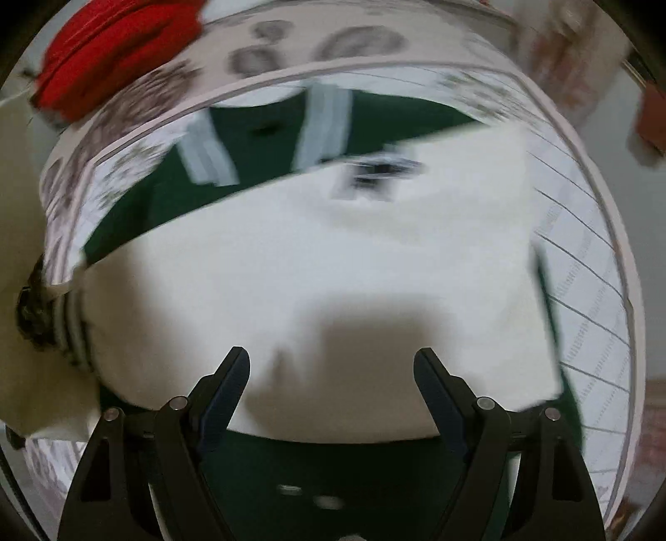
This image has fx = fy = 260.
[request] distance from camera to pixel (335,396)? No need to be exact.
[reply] Looks like 16 centimeters.
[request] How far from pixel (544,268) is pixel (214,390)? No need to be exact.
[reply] roughly 25 centimeters
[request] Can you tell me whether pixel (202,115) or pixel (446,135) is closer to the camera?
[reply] Pixel (446,135), by the look of it.
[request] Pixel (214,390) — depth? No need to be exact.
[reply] It's roughly 8 centimeters from the lens.
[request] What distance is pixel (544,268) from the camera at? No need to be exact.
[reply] That's 17 centimeters.
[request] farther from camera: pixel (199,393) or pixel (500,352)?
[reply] Pixel (500,352) sits farther back.
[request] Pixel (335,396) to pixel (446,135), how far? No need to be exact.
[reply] Close to 26 centimeters.
